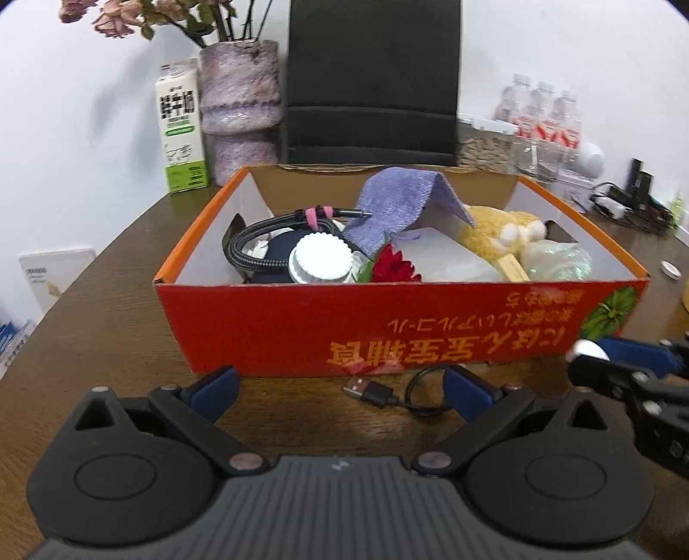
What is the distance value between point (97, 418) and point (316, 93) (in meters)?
0.465

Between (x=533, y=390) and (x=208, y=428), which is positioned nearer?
(x=208, y=428)

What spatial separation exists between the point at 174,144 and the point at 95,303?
326mm

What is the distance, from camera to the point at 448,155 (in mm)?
448

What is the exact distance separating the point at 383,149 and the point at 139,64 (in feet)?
1.721

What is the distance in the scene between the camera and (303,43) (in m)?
0.359

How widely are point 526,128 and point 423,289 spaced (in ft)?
1.699

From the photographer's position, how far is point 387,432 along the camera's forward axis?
0.157 meters

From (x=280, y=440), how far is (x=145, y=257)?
0.885ft

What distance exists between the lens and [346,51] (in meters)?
0.368

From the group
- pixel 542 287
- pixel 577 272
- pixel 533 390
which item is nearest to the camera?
pixel 542 287

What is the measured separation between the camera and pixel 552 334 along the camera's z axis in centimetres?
17.5

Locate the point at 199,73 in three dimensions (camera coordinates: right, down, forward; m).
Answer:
(-0.230, -0.347, 0.399)

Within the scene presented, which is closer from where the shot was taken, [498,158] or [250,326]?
[250,326]

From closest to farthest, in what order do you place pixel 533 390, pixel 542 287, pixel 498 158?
1. pixel 542 287
2. pixel 533 390
3. pixel 498 158

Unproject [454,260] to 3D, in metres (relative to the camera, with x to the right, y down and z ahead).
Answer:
(0.080, -0.019, 0.218)

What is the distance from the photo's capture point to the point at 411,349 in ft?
0.564

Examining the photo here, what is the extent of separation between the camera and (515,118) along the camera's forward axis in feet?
1.476

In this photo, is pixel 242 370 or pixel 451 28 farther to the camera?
pixel 451 28

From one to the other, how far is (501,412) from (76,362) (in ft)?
0.899

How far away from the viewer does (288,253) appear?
25.1 centimetres

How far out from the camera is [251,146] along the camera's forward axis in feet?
1.484

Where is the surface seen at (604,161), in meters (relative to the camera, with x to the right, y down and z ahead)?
(0.558, -0.268, 0.470)
